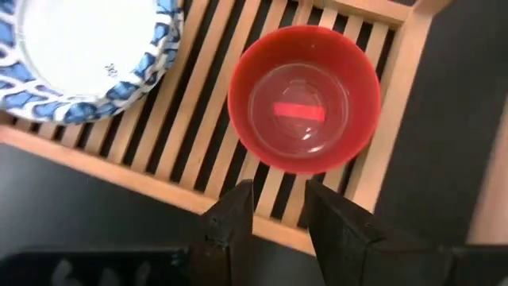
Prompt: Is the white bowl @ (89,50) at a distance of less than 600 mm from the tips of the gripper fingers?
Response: Yes.

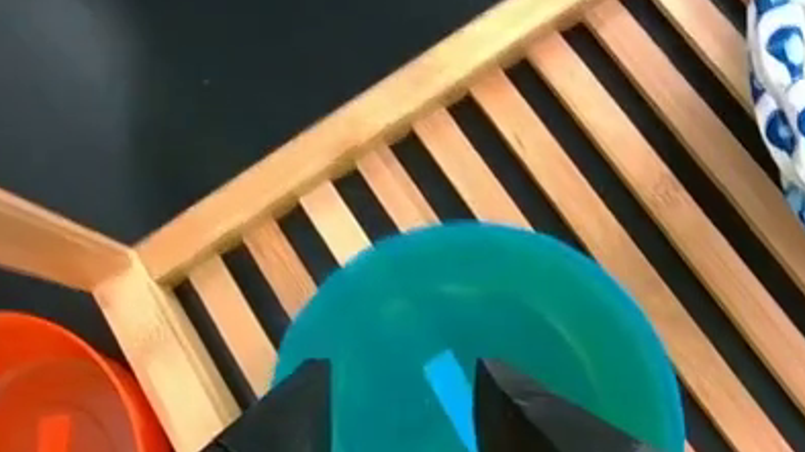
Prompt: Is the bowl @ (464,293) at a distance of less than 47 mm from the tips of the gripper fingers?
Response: No.

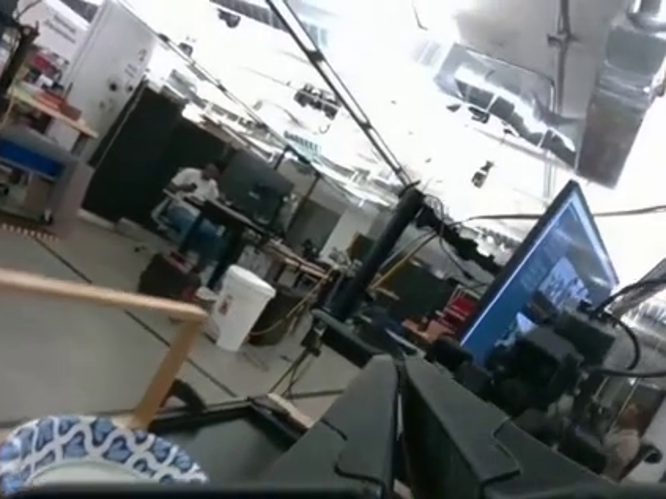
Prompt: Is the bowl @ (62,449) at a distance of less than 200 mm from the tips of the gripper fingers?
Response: No.

